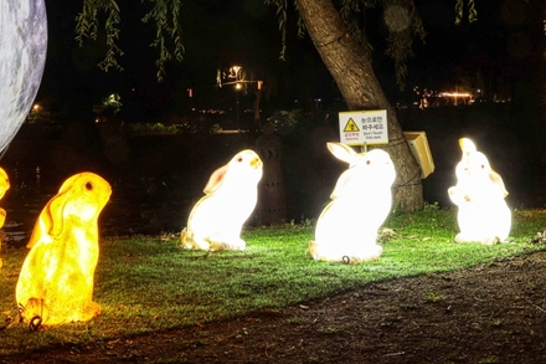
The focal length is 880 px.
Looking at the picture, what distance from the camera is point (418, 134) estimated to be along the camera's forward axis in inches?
396

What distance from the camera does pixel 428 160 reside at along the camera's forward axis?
10.2 m

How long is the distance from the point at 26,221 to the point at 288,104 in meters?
24.1

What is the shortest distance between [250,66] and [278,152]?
58.9ft

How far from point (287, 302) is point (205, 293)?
2.03 feet

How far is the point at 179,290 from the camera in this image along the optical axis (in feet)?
20.4

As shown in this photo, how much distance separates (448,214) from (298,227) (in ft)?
6.08

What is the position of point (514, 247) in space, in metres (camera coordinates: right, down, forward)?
(2.09, 0.56, 7.83)

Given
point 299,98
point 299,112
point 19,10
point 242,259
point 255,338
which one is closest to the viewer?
point 255,338

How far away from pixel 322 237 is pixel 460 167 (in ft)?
5.40

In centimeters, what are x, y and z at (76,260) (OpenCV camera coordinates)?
(-119, 47, 530)

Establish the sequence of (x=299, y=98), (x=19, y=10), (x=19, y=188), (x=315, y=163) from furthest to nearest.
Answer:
(x=299, y=98)
(x=315, y=163)
(x=19, y=188)
(x=19, y=10)

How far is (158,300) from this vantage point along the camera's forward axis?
5.90m

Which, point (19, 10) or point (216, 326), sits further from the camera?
point (19, 10)

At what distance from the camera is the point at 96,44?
22022 millimetres

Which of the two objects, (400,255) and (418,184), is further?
(418,184)

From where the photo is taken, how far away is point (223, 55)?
2812cm

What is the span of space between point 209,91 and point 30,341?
28360 millimetres

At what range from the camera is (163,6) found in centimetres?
935

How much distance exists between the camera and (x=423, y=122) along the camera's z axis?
19932 millimetres

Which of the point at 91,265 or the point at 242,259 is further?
the point at 242,259

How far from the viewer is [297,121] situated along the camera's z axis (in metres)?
22.2

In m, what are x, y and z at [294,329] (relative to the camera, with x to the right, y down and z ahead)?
(0.12, 0.83, 5.09)
